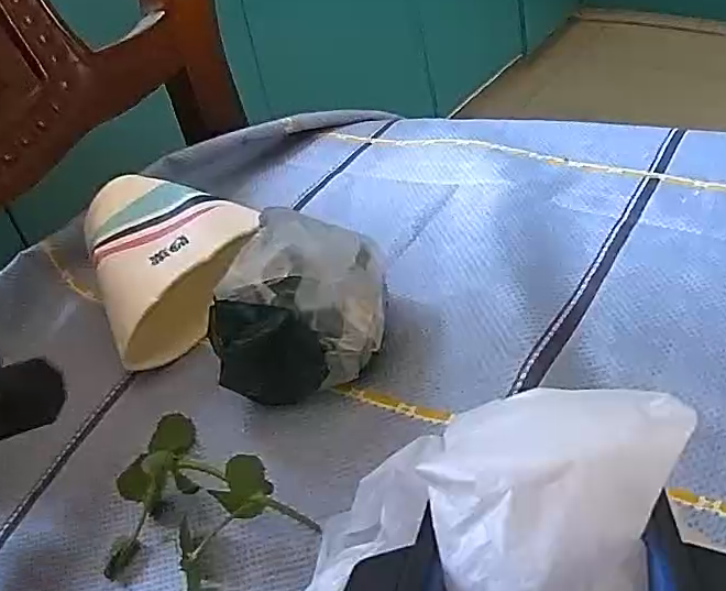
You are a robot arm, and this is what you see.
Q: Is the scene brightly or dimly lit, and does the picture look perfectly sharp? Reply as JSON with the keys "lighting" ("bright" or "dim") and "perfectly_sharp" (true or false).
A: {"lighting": "bright", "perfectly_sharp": false}
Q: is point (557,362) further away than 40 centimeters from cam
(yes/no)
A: no
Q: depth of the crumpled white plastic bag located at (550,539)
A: approximately 8.8 centimeters
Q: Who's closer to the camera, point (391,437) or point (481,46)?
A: point (391,437)
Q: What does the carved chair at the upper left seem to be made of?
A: Brown wood
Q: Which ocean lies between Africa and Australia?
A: The Indian Ocean lies between Africa and Australia.
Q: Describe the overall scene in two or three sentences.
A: A surface covered with a bluish-grey cloth with dark and yellow stripes holds a cream object with coloured bands, a crumpled bundle of clear and dark material, and a leafy green sprig. A crumpled white bag is at the gripper in the foreground. Behind are part of a carved brown chair and a teal wall.
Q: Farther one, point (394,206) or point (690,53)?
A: point (690,53)
